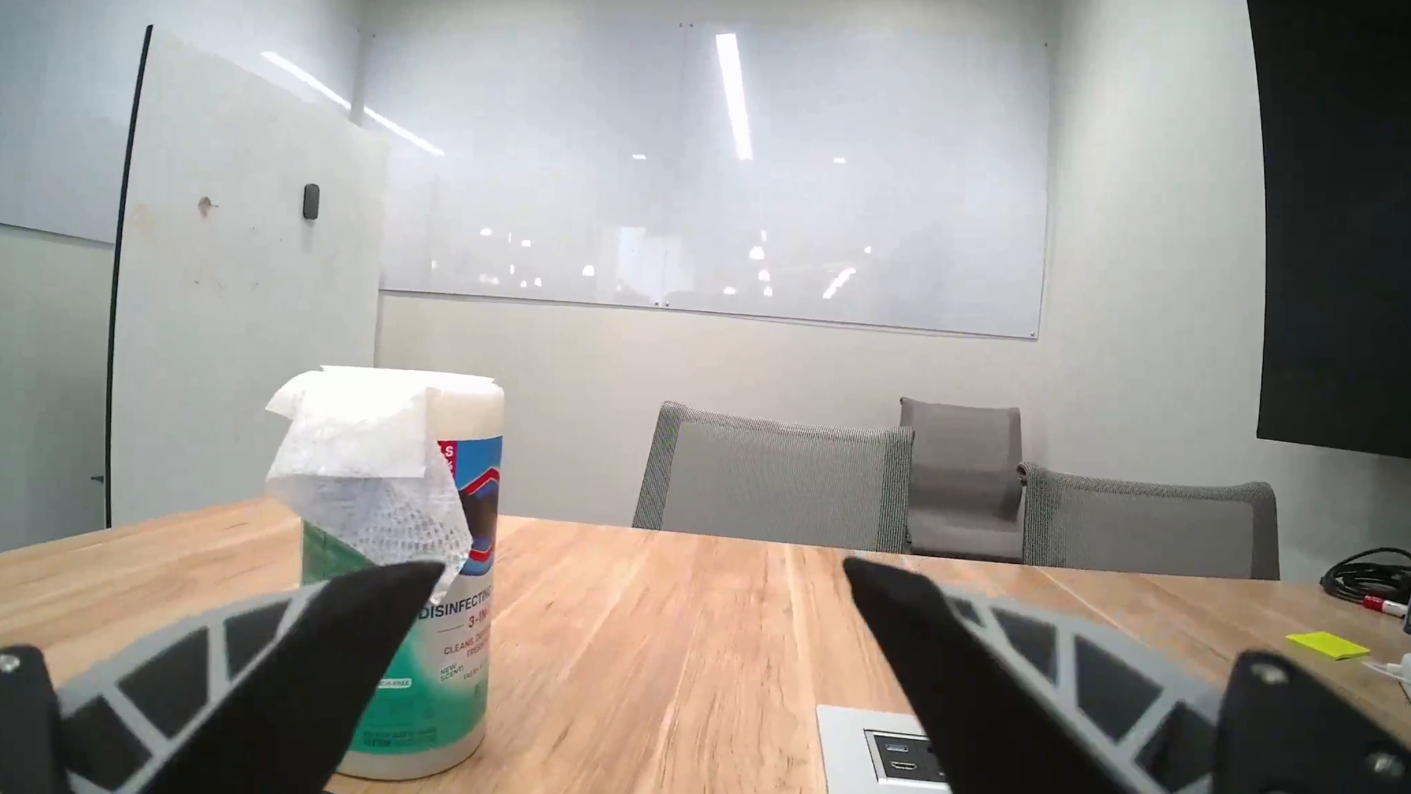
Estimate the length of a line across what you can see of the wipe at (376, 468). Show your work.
Physical span ~ 8.1 cm
Opposite edges: (332, 535), (427, 391)
Span in pixels = sqrt((427 - 332)**2 + (535 - 391)**2) = 173 px
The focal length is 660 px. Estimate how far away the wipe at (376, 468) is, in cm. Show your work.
Distance from the camera = focal length * physical span / span in pixels = 660 * 8.1 / 173 = 30.9 cm
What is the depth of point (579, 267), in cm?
279.6
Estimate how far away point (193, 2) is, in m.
1.973
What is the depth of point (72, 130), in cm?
162.7
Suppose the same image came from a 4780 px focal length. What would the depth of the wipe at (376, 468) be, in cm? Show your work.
Distance from the camera = focal length * physical span / span in pixels = 4780 * 8.1 / 173 = 223.8 cm
